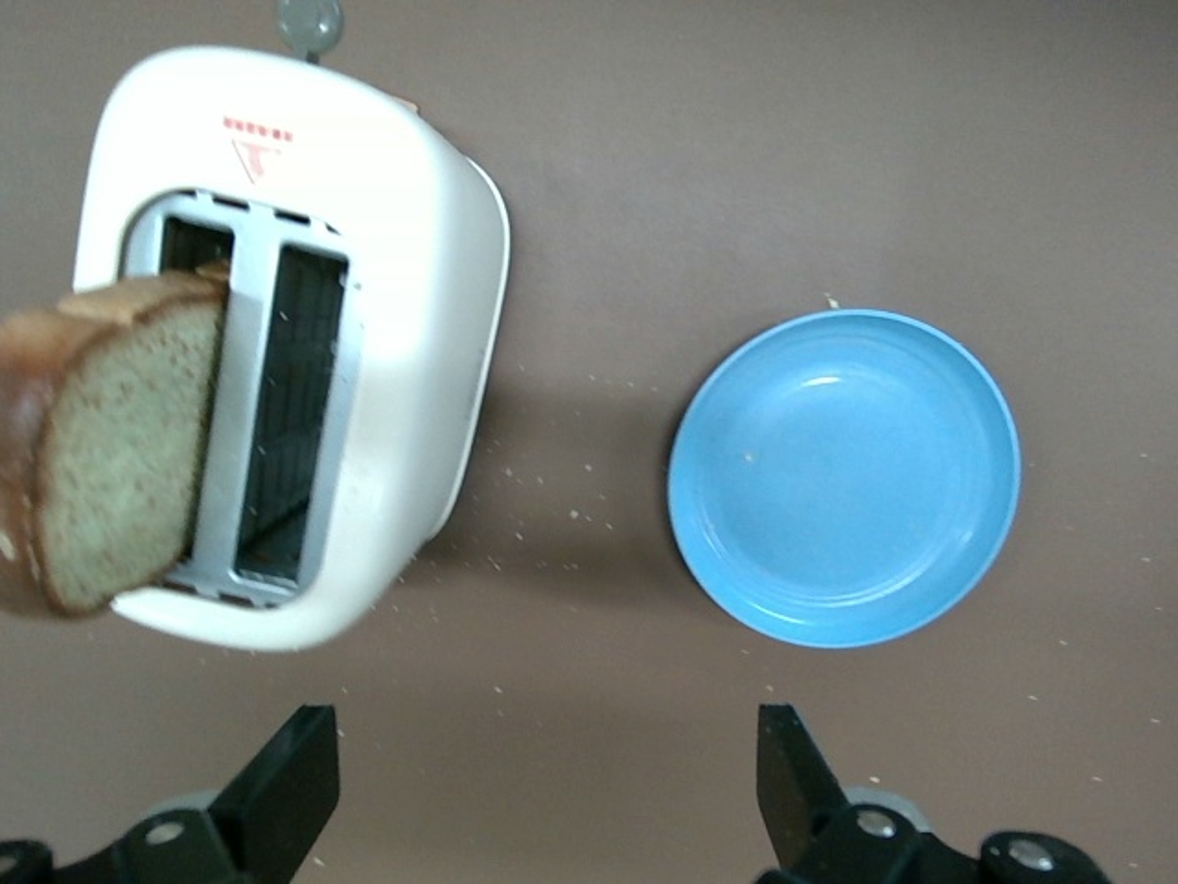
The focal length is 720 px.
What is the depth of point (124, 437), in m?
0.22
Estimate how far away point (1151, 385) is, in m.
0.42
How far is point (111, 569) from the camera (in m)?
0.23
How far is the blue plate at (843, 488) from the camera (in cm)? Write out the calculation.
Physical span ≈ 19.6 cm
Opposite edges: (670, 478), (1018, 478)
Span in pixels = 1018 - 670 = 348 px
Distance = focal length × physical span / span in pixels = 720 × 19.6 / 348 = 40.6 cm
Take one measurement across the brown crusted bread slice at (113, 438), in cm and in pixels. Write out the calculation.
Physical span ≈ 10.1 cm
Opposite edges: (113, 286), (113, 595)
Span in pixels = 595 - 286 = 309 px
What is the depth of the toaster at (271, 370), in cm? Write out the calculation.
Physical span ≈ 21.7 cm
Opposite edges: (223, 645), (324, 68)
Span in pixels = √((324 - 223)² + (645 - 68)²) = 586 px
Distance = focal length × physical span / span in pixels = 720 × 21.7 / 586 = 26.7 cm
